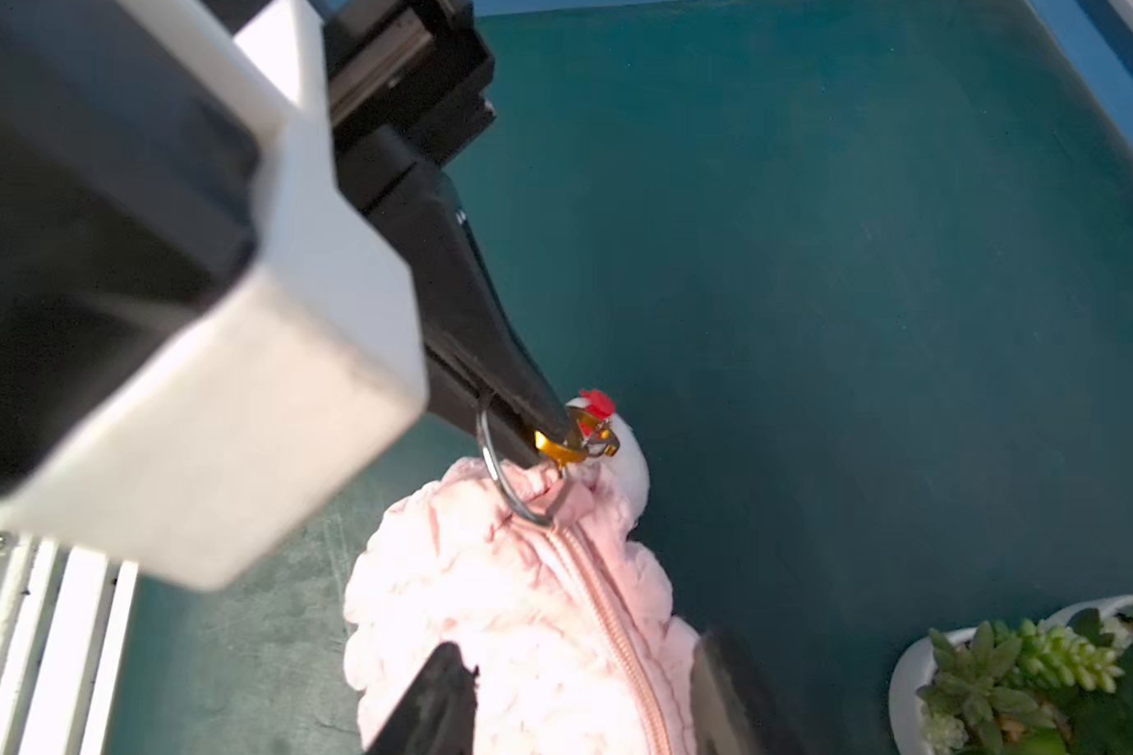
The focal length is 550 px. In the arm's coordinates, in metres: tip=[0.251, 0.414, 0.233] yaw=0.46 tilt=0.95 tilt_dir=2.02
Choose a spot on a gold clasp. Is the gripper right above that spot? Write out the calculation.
Gold clasp: pixel (556, 449)
Going straight down, the gripper lands at: (566, 684)
Error right in the picture ≈ -0.007 m
Error up in the picture ≈ 0.058 m
Picture right, in the arm's axes = (cos(yaw), sin(yaw)) = (cos(0.46), sin(0.46)) = (0.896, 0.444)
Picture up, in the arm's axes = (-sin(yaw), cos(yaw)) = (-0.444, 0.896)
Move = error right × picture right + error up × picture up = -0.007 × (0.896, 0.444) + 0.058 × (-0.444, 0.896) = (-0.032, 0.049) m
Goal = tip + move = (0.251, 0.414) + (-0.032, 0.049) = (0.219, 0.463) m
Distance to move = √((-0.032)² + 0.049²) = 0.059 m
Lined up (within 0.02 m)? 0.059 ≥ 0.02, so no
